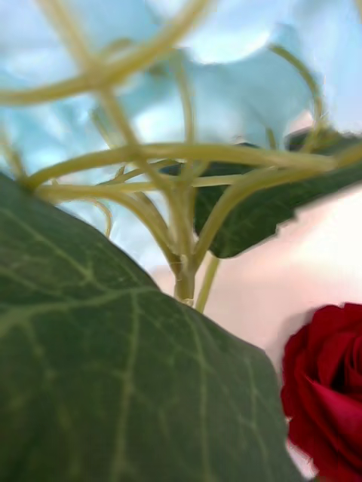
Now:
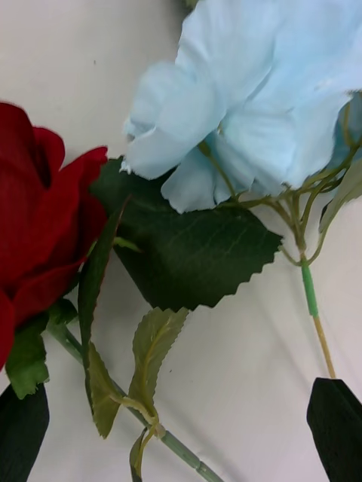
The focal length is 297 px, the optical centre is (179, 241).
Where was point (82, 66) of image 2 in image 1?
out of view
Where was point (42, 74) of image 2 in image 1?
out of view
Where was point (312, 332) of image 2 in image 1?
out of view
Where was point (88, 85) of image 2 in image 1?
out of view
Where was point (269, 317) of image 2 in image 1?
out of view
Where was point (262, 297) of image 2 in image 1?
out of view
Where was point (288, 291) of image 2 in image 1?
out of view
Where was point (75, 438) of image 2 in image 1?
out of view
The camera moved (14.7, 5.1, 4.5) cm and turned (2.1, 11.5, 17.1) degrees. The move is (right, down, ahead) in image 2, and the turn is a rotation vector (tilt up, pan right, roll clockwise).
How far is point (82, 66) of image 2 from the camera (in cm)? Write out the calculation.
Same point in image 1: out of view, so can't triangulate
Depth by eye ~ 13.9 cm
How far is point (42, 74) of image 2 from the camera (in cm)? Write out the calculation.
Same point in image 1: out of view, so can't triangulate
Depth by eye ~ 13.3 cm
